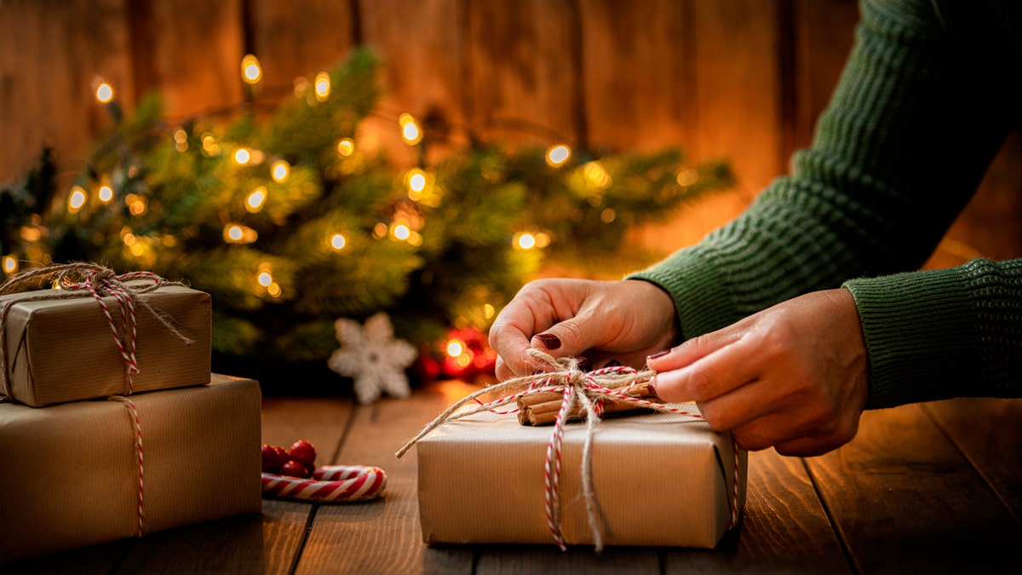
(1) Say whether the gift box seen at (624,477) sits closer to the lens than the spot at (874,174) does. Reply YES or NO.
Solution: YES.
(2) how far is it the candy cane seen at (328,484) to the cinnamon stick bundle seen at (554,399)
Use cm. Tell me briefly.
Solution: Roughly 18.9 centimetres in a straight line.
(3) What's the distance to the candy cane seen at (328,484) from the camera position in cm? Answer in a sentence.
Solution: It's about 109.3 centimetres away.
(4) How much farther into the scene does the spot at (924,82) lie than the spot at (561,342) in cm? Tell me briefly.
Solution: Roughly 21.3 centimetres.
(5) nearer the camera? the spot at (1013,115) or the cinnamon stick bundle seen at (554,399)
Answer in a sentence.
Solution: It looks like the cinnamon stick bundle seen at (554,399) is nearer.
